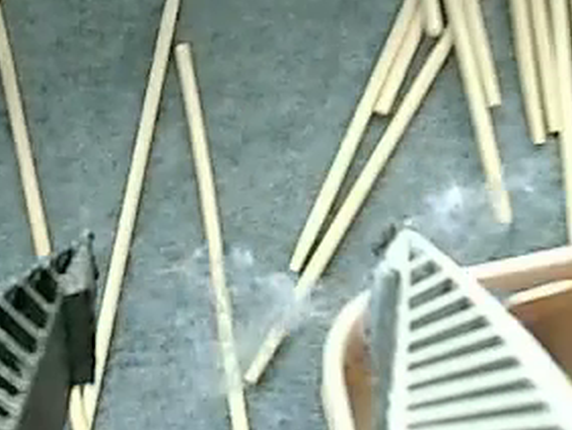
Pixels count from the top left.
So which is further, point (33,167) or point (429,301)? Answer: point (33,167)
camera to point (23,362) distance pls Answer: 11.1 cm
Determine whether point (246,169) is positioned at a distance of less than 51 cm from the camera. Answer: yep
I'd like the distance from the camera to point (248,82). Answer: 36.4 cm
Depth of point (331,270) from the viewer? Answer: 35.4 cm
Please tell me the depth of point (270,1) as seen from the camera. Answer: 36.9 cm
